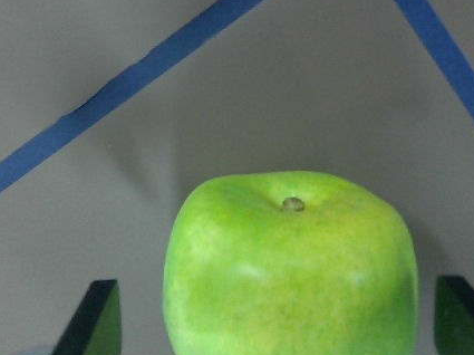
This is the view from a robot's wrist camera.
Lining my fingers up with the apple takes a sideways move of 3 millimeters right.
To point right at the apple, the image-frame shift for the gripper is up.
